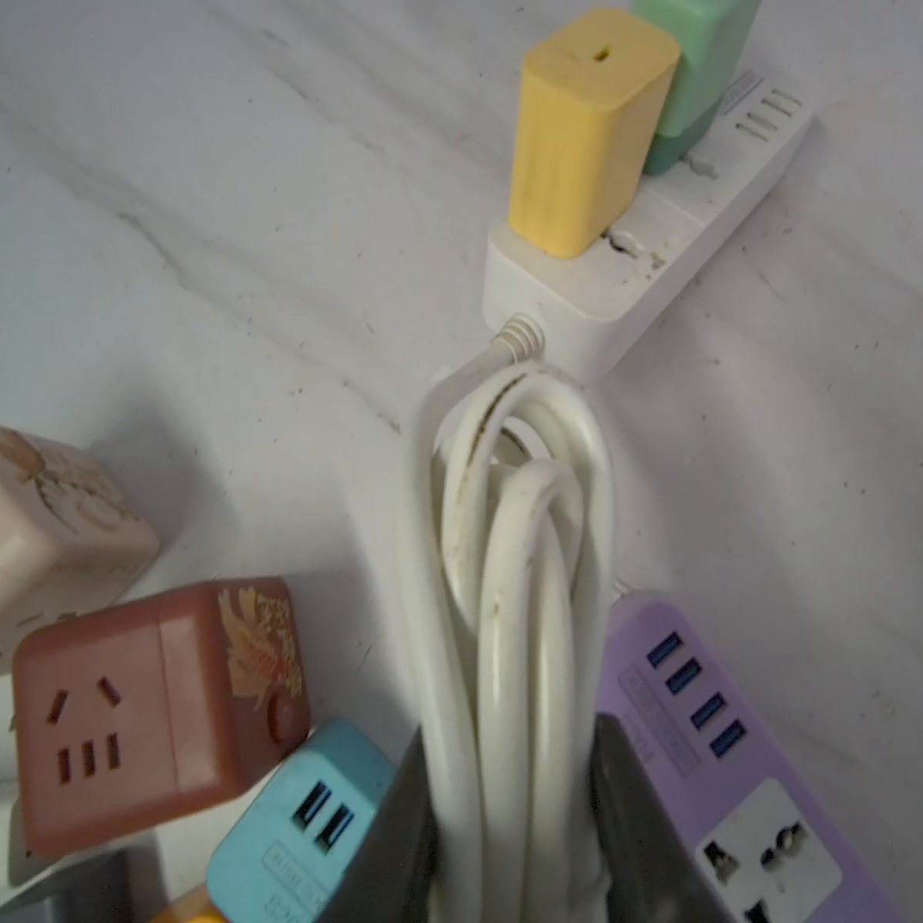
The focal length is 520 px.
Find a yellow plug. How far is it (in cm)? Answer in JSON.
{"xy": [598, 71], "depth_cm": 13.1}
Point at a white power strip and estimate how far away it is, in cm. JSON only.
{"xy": [593, 299], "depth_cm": 15.2}
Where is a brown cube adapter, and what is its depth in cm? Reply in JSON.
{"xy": [161, 694], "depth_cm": 14.0}
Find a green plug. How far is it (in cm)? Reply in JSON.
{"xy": [680, 129], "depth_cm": 16.0}
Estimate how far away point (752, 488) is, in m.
0.209
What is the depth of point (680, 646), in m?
0.171
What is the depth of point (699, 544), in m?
0.205
